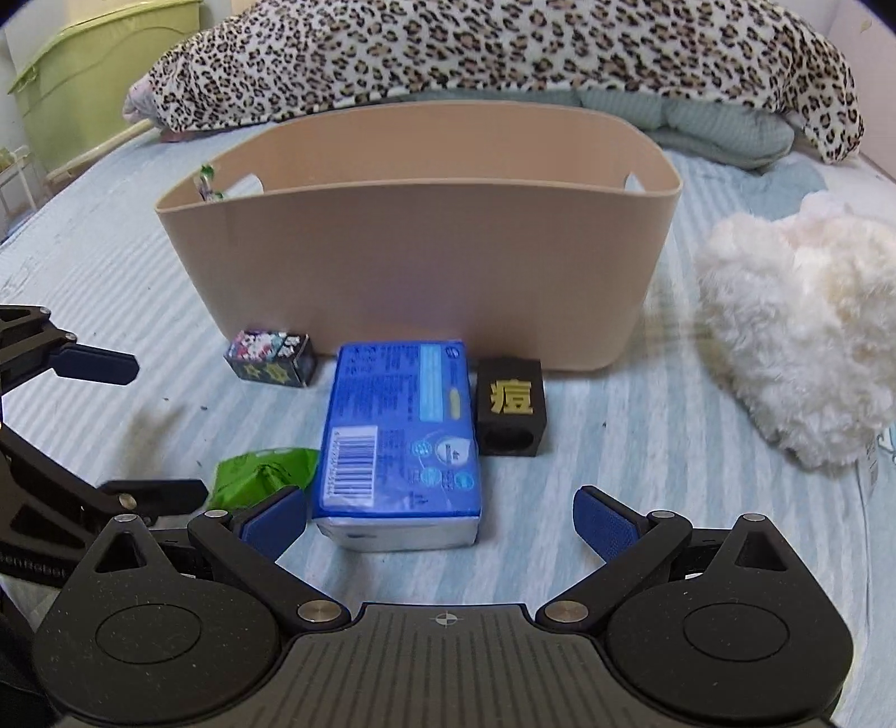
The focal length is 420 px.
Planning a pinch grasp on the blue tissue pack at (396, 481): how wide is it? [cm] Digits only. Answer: 6.4
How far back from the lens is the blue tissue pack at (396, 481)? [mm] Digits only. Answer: 160
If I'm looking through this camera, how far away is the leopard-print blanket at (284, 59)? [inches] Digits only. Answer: 21.3
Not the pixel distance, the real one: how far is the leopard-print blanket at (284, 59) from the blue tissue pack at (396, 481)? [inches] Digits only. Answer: 31.5
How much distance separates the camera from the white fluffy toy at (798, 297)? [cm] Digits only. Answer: 15.9
